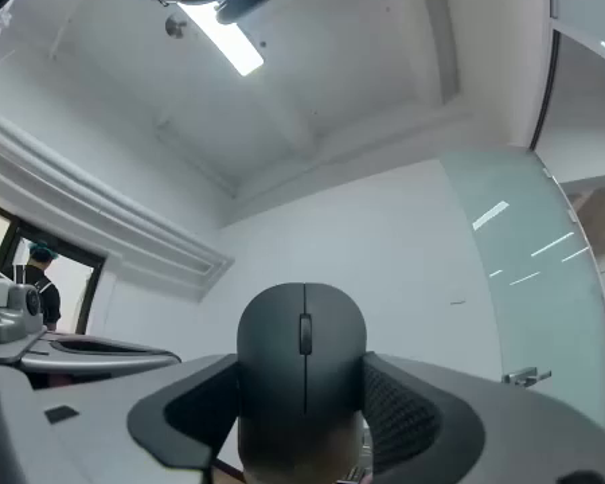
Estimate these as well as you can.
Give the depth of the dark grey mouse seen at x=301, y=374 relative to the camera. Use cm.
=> 7.6
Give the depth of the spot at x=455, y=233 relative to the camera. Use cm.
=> 111.1
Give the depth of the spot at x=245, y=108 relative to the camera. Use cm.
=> 191.3
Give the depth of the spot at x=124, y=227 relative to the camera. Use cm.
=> 139.3
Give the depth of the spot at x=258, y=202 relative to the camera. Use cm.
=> 241.1
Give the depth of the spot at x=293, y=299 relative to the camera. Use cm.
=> 8.9
